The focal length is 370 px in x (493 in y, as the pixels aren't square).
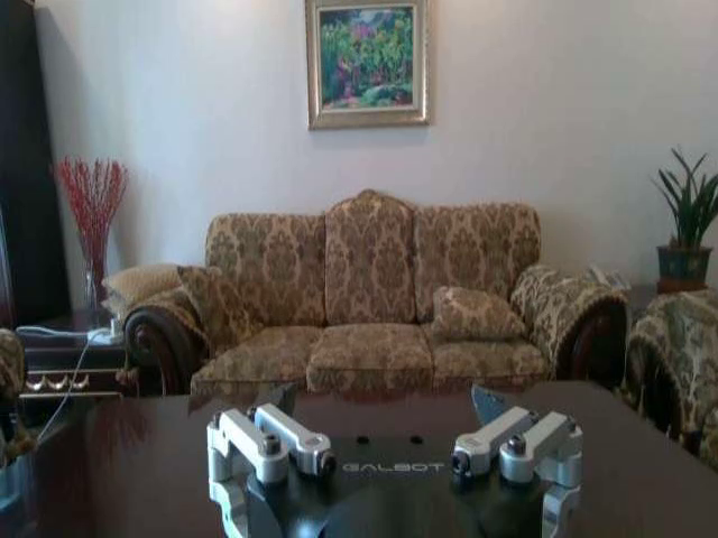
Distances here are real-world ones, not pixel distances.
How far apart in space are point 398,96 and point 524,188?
0.967 meters

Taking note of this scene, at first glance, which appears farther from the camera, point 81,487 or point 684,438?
point 684,438

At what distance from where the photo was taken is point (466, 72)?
2.388 meters

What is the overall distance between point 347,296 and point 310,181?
70.6 centimetres

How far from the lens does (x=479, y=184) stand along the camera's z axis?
2456 mm

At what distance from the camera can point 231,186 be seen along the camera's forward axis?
2.498 m

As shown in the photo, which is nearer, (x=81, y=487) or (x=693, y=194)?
(x=81, y=487)

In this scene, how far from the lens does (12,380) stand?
1238 millimetres

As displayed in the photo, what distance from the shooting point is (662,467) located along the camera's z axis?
2.550 feet

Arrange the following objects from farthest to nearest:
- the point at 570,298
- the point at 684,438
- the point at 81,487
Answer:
the point at 570,298 > the point at 684,438 > the point at 81,487

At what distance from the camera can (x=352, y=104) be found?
2.417 m

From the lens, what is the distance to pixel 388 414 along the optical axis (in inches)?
41.25

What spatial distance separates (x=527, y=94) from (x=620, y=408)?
184.2 centimetres

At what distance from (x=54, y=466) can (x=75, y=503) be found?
188 mm

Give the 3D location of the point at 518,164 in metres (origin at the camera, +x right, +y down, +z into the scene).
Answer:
(1.054, -0.562, 2.439)

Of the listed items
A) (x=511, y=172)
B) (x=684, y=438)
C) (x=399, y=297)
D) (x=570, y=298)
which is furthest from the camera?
(x=511, y=172)

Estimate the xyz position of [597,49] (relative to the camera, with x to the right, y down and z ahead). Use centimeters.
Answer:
(153.9, -110.9, 235.9)

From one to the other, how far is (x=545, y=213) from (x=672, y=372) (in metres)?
1.283

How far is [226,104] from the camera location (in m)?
2.448

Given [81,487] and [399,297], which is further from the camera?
[399,297]

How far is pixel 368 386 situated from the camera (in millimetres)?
1558

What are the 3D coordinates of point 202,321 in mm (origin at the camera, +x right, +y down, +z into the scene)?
(-774, 166, 1753)

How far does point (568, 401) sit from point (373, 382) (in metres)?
0.743
